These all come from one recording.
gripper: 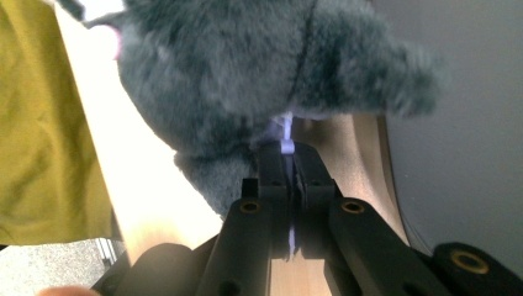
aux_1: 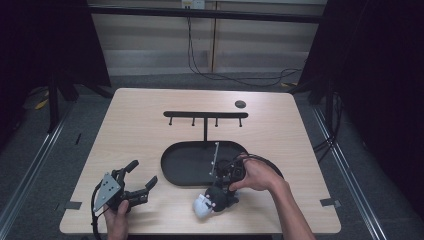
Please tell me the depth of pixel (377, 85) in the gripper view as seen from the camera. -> It's roughly 0.075 m from the lens.
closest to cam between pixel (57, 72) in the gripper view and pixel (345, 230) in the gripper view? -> The closer one is pixel (345, 230) in the gripper view.
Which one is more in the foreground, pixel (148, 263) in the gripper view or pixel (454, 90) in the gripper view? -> Closer: pixel (148, 263) in the gripper view
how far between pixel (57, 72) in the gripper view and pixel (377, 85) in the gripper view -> About 0.207 m.
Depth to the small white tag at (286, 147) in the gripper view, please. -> 0.096 m, roughly.
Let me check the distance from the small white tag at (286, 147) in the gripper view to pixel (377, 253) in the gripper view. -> Around 0.049 m.
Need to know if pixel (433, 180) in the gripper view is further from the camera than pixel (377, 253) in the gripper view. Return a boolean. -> true
